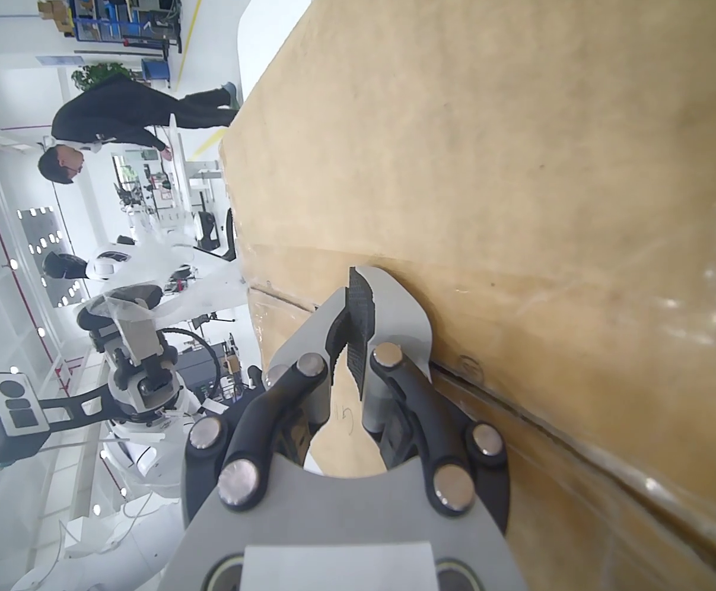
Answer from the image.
Operator: Which sits further from the lens, point (x=61, y=244) or point (x=477, y=110)?
Robot: Point (x=61, y=244).
Operator: Identify whichever of point (x=119, y=392) and point (x=464, y=279) lies farther from the camera.
Robot: Point (x=119, y=392).
Operator: How do point (x=554, y=174) and point (x=137, y=467) compare, which is closer to the camera?
Robot: Point (x=554, y=174).
Operator: What is the direct line distance between point (x=554, y=174) and point (x=137, y=467)?
Robot: 445 millimeters.
Operator: distance camera point (x=358, y=182)
Robot: 113 millimeters.
Operator: Distance from point (x=464, y=279) to point (x=358, y=182)?
Robot: 57 millimeters.
Operator: Now find how far point (x=61, y=244) is from point (x=477, y=110).
Robot: 7410 millimeters.
